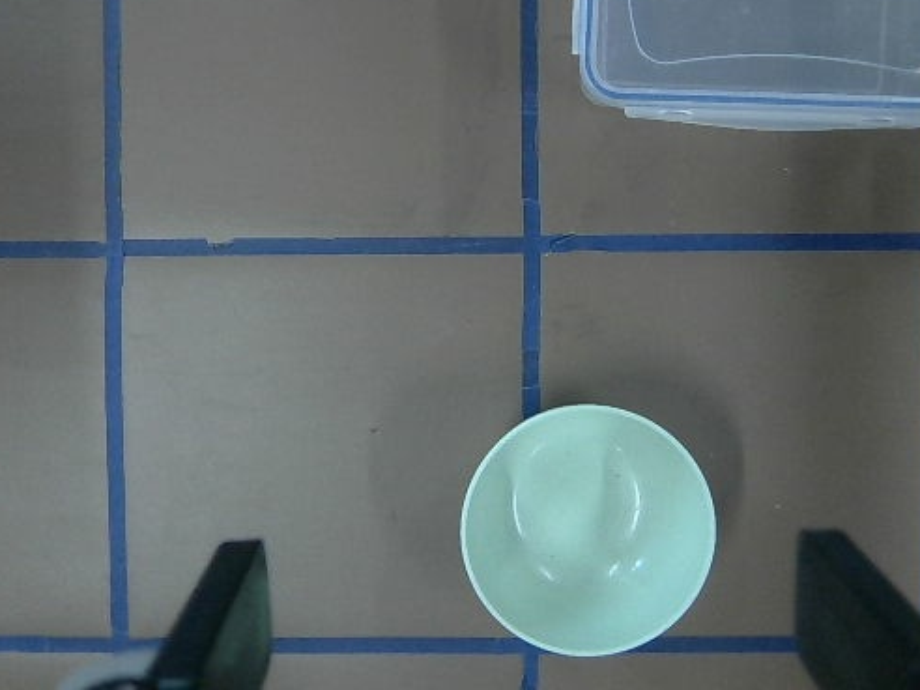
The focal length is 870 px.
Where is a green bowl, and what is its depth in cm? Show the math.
Location: (589, 513)
Edge pixels: (498, 619), (676, 441)
Size in pixels = sqrt((676 - 498)^2 + (619 - 441)^2) = 252 px
Actual size: about 13.4 cm
Depth = focal length * actual size / size in pixels = 870 * 13.4 / 252 = 46.3 cm
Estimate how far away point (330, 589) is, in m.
0.51
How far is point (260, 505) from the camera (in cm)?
51.2
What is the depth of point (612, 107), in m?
0.50
